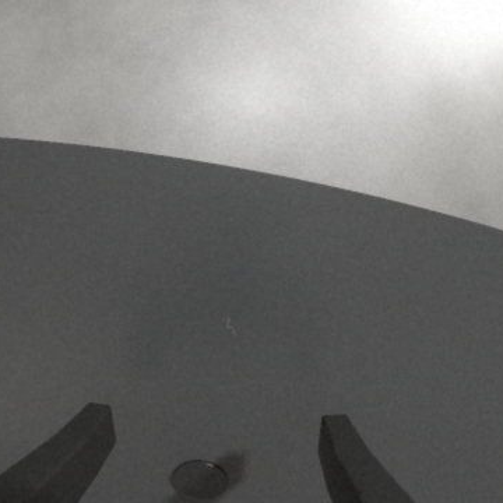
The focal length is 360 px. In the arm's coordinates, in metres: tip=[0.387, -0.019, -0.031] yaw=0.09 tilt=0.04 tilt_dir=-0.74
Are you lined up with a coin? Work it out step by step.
Coin: pixel (200, 479)
Where the gripper would land: (218, 393)
Error right in the image ≈ -0.009 m
Error up in the image ≈ -0.042 m
Image right, in the arm's axes = (cos(yaw), sin(yaw)) = (cos(0.09), sin(0.09)) = (0.996, 0.090)
Image up, in the arm's axes = (-sin(yaw), cos(yaw)) = (-0.090, 0.996)
Move = error right × image right + error up × image up = -0.009 × (0.996, 0.090) + (-0.042) × (-0.090, 0.996) = (-0.005, -0.043) m
New position = tip + move = (0.387, -0.019) + (-0.005, -0.043) = (0.382, -0.062) m
Distance to move = √((-0.005)² + (-0.043)²) = 0.043 m
Lined up (within 0.02 m)? 0.043 ≥ 0.02, so no
